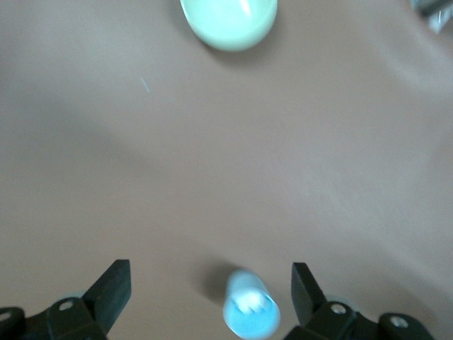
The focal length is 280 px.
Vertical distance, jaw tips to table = 299 mm
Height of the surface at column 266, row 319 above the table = 63 mm
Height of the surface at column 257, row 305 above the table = 55 mm
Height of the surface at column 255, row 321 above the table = 60 mm
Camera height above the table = 455 mm
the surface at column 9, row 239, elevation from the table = 0 mm
